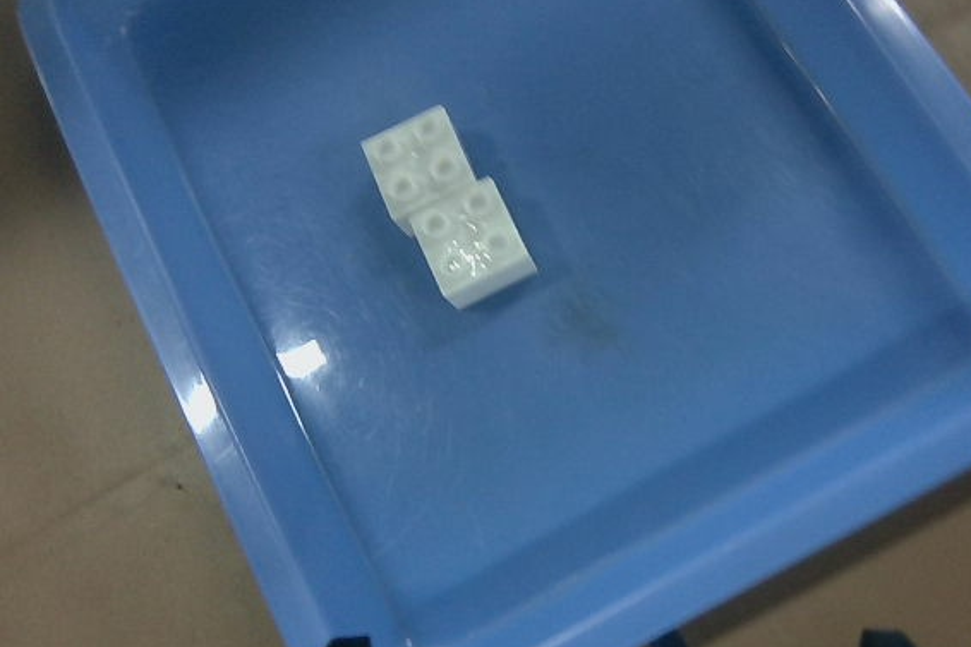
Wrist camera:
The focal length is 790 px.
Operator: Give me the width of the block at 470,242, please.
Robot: Approx. 3.2 centimetres
